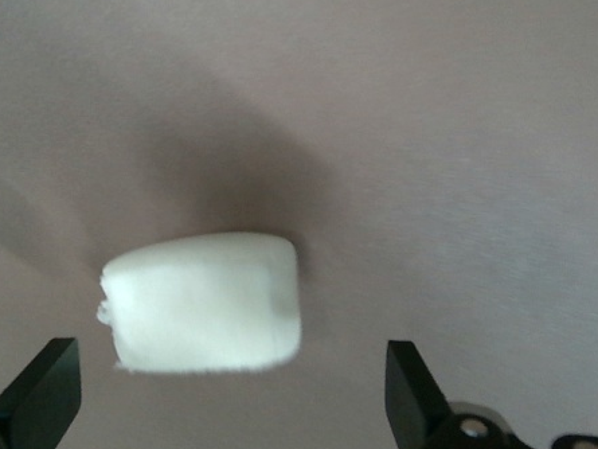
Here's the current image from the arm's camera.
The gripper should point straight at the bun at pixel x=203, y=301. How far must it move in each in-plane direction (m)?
0.010 left and 0.020 up
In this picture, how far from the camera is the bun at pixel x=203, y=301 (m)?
0.170
